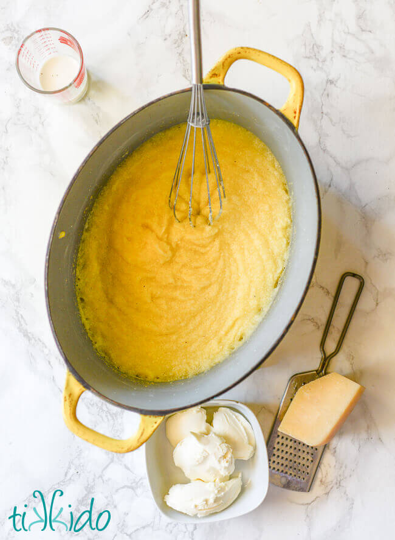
Give an estimate of the overall length of the metal cheese grater at (x=285, y=447). Measure in cm. Format: JSON
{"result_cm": 21.7}

How wide should I open the fingers to get around the block of parmesan cheese at (x=320, y=409), in cm? Format: JSON
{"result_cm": 5.3}

I'd like the real length of the whisk wire loop at (x=208, y=156), please. Measure in cm. Format: JSON
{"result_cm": 12.8}

Longest visible extent of the yellow enameled pot at (x=82, y=205), in cm? Format: JSON
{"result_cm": 38.0}

How wide do my fingers need to spread to hold the white square bowl at (x=175, y=476), in cm? Format: JSON
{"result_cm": 11.5}

width of the metal cheese grater at (x=285, y=447), in cm? Format: JSON
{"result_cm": 5.8}

How long is the scoop of mascarpone at (x=203, y=496), as best you can tell, in cm? Format: JSON
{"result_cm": 7.0}

I'd like the distance from the camera to the scoop of mascarpone at (x=203, y=496). Measure in cm. Format: JSON
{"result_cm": 66.8}

